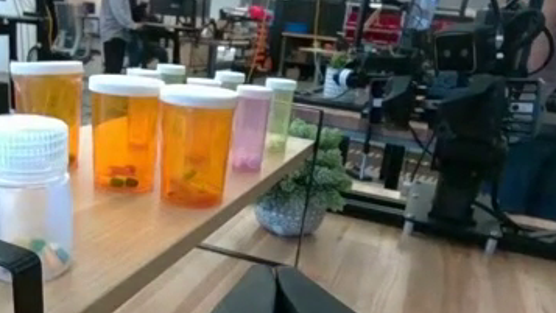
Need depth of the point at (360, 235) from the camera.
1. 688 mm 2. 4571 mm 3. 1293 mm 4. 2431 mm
1.
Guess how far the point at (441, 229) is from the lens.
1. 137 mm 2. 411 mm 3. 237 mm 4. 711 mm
4.
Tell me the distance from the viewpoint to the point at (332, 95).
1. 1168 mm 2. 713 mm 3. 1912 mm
3.
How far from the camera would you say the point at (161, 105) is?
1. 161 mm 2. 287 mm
2.
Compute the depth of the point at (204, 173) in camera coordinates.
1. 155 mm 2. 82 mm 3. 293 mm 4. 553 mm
3.
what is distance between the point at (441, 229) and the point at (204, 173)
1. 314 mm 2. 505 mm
2.
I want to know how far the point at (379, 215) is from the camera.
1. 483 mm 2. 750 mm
2.
